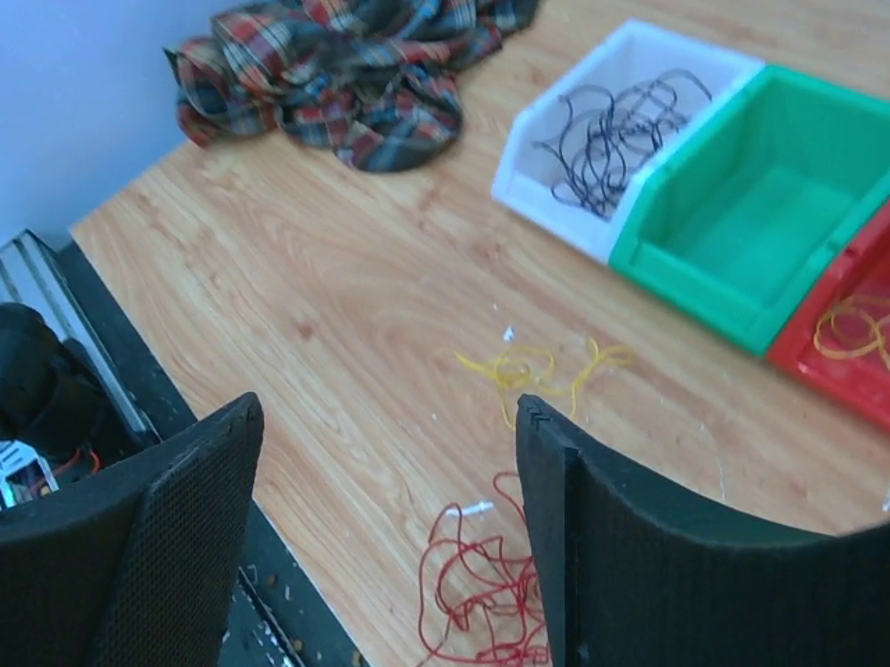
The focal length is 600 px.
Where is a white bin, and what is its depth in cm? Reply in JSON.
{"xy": [643, 52], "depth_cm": 49.0}
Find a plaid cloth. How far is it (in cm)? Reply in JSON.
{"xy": [331, 70], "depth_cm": 59.3}
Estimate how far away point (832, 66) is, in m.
0.516
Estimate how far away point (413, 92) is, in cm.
59.4
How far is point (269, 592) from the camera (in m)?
0.413
